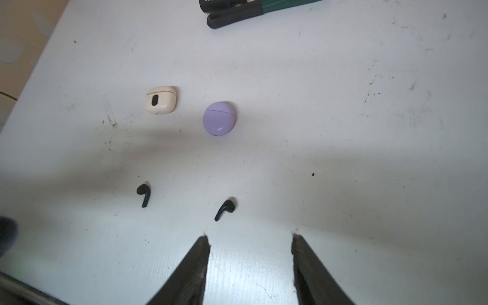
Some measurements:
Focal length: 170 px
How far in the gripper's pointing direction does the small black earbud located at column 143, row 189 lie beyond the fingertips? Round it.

around 14 centimetres

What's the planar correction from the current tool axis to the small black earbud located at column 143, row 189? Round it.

16 centimetres to the left; 8 centimetres down

